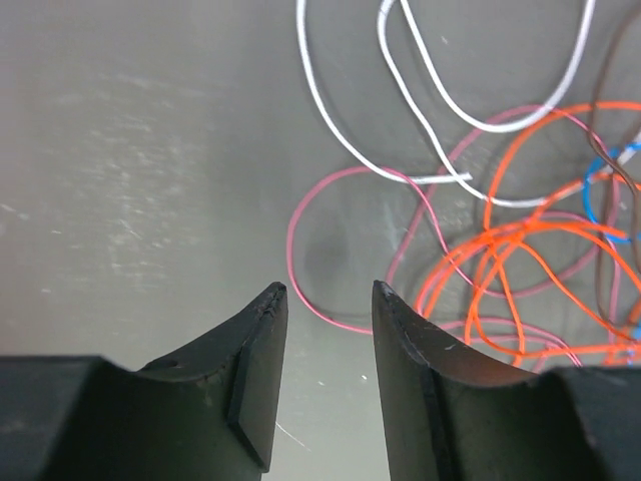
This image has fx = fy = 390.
### For this image, determine the depth of the spot at (x=248, y=33). Give it in cm. Just the number.
14.3

### For this image, determine the depth of the spot at (x=132, y=37). Give it in cm. Just the number.
14.2

### For this image, determine the depth of the spot at (x=159, y=244). Give it in cm. Just the number.
16.7

